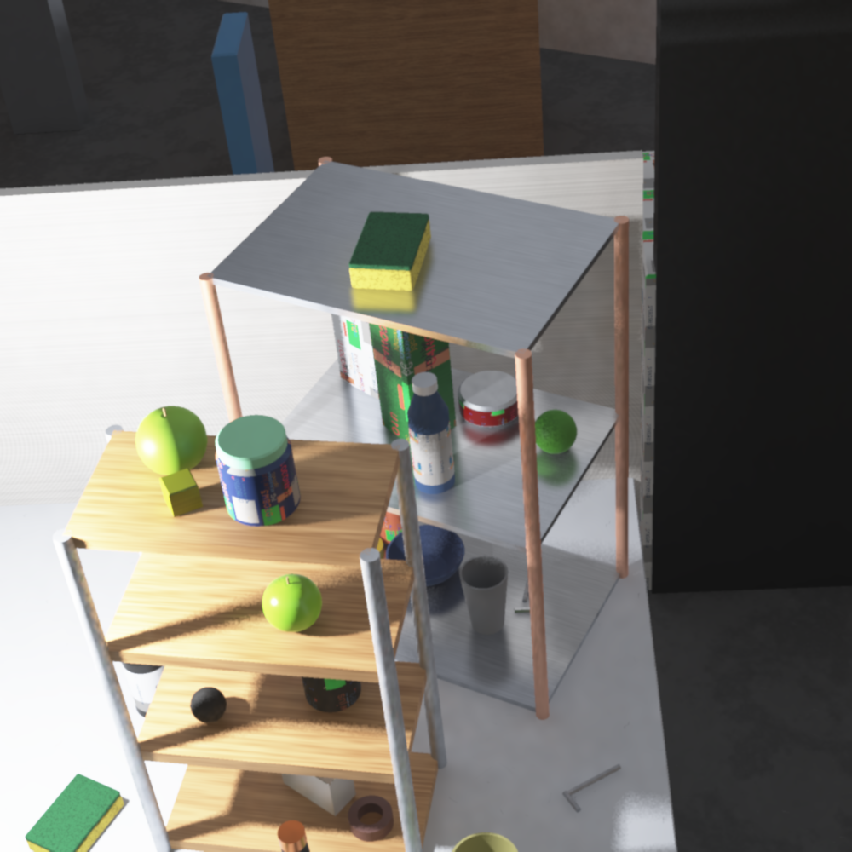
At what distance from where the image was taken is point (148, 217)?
2.112 metres

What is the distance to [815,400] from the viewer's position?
276.8 centimetres

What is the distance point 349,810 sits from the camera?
1.923 metres

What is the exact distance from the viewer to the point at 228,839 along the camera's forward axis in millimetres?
1928

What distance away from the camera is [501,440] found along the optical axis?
6.629 ft

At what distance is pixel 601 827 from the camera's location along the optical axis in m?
1.917

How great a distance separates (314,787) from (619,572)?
567 millimetres

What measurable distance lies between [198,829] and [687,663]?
1283 mm

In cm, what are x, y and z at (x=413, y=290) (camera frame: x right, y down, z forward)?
(-1.4, -15.6, 177.9)

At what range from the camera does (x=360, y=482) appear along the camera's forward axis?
1620mm

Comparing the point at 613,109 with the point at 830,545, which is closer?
the point at 830,545

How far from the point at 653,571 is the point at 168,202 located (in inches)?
54.32

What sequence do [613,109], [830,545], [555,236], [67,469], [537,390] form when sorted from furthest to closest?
1. [613,109]
2. [830,545]
3. [67,469]
4. [537,390]
5. [555,236]

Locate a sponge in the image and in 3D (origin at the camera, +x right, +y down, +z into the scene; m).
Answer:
(75, 817), at (-0.444, 0.495, 1.961)

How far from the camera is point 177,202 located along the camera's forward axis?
2.095 meters

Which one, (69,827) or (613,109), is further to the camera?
(613,109)

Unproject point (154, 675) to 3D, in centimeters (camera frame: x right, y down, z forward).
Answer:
(-36.0, 33.0, 205.4)

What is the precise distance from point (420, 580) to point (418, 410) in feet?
0.715
